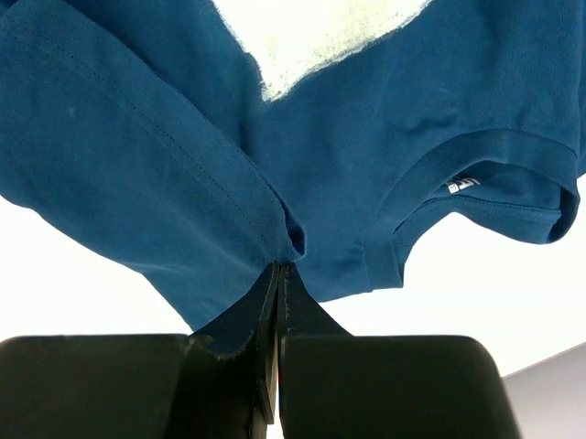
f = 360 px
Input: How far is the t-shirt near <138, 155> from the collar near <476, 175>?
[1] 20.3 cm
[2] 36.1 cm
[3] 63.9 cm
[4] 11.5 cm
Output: [1] 20.3 cm
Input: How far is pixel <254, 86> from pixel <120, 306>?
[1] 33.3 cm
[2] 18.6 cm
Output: [2] 18.6 cm
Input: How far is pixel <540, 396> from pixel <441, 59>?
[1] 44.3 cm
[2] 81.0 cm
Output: [1] 44.3 cm
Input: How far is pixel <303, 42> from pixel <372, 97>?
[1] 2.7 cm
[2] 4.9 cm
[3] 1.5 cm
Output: [2] 4.9 cm
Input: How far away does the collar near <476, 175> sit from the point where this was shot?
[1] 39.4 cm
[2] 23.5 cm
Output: [2] 23.5 cm
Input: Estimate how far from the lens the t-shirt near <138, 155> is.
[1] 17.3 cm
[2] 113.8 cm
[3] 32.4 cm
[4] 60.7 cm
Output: [1] 17.3 cm
